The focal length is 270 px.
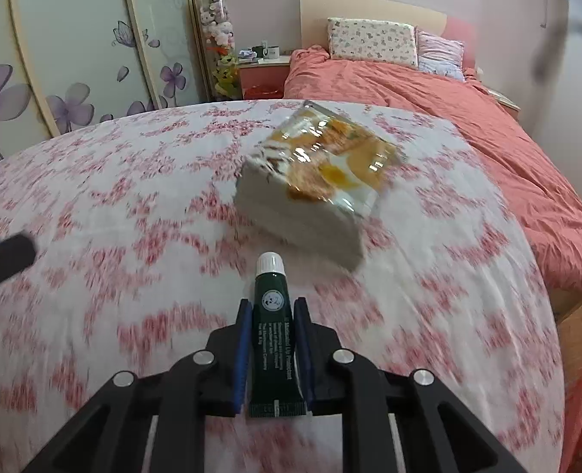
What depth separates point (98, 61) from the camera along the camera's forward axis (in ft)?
2.78

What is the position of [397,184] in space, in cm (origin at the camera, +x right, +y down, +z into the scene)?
(8.6, -4.2, 19.8)

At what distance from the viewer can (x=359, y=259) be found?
0.14m

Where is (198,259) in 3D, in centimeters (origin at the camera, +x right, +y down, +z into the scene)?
(-5.7, 1.4, 15.4)

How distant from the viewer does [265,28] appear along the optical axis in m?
1.68

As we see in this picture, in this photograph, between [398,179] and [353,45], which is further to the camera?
[353,45]

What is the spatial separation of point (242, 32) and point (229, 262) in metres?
2.36

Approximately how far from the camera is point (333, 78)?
1.22 meters

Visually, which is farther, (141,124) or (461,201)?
(141,124)

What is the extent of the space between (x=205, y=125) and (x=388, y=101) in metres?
1.02

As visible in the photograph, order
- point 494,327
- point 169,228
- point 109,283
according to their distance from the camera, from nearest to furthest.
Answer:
point 494,327 → point 109,283 → point 169,228

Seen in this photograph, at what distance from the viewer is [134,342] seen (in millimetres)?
117

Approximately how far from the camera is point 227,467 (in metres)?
0.08

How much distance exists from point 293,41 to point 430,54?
3.599ft

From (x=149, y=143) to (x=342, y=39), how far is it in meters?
1.87

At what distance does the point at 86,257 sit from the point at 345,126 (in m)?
0.22

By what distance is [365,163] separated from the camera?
15.6 centimetres

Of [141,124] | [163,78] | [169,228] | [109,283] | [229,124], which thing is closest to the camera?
[109,283]

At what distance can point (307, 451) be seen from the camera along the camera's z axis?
0.281ft

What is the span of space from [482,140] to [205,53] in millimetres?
2121

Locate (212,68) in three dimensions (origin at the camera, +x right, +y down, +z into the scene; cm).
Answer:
(-65.2, -146.5, 188.1)

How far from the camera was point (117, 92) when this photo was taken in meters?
1.06
